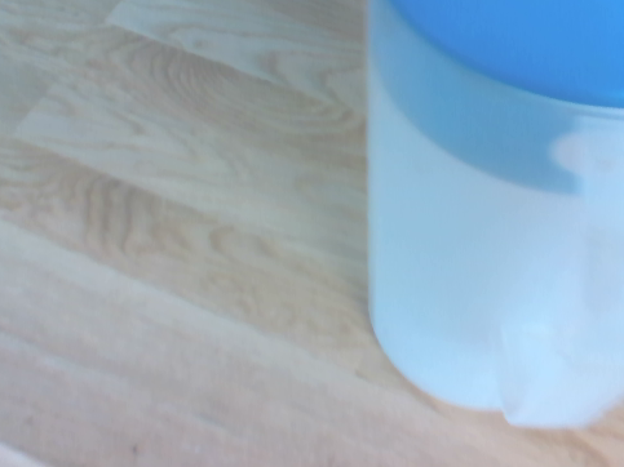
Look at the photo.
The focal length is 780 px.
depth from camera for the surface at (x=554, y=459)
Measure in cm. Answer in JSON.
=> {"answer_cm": 36.1}
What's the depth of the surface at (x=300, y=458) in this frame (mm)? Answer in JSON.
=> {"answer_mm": 364}
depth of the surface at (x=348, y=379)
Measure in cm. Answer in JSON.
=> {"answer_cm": 38.3}
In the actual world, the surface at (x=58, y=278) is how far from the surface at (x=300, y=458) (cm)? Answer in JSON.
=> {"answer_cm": 15.8}
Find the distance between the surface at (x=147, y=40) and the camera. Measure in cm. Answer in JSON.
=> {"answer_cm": 49.4}
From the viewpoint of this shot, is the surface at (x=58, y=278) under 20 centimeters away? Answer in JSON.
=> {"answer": false}
